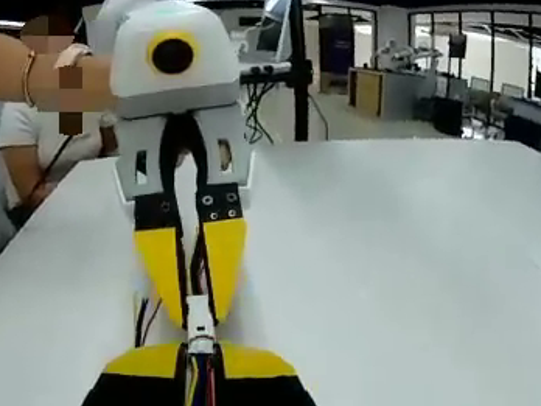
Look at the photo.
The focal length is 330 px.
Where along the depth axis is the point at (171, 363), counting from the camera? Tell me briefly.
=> Around 9.1 cm.
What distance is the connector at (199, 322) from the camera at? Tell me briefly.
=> It's roughly 13.3 cm from the lens.
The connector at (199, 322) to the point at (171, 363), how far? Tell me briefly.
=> It comes to 4.1 cm.
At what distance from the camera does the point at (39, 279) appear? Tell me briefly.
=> Somewhere near 23.7 cm.
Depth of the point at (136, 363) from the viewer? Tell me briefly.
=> About 8.6 cm.
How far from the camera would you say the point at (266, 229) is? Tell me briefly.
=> Around 34.1 cm.
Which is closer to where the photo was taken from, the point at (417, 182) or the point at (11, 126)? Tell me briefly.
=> The point at (417, 182), I think.
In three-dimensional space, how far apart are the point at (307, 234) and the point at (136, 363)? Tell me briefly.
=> That's roughly 26.1 cm.
